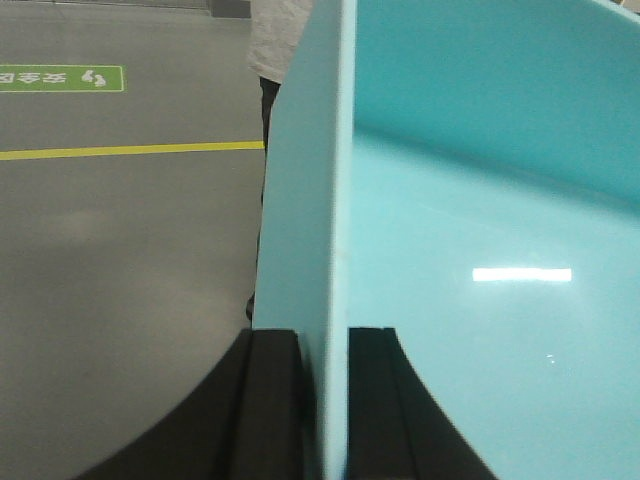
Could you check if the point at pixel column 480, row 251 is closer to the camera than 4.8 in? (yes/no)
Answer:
no
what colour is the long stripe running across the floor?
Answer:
yellow
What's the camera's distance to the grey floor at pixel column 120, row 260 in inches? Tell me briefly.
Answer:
Estimated at 58.2 in.
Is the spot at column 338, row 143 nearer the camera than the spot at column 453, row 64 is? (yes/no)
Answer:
yes
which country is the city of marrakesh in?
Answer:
morocco
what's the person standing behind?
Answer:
the big light blue object
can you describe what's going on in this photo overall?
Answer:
a big, smooth light blue object fills the right side and blocks much of the view, with dark gripper fingers at the bottom. behind it there's a shiny grey floor with a yellow line and a green sign, and someone is standing partly hidden.
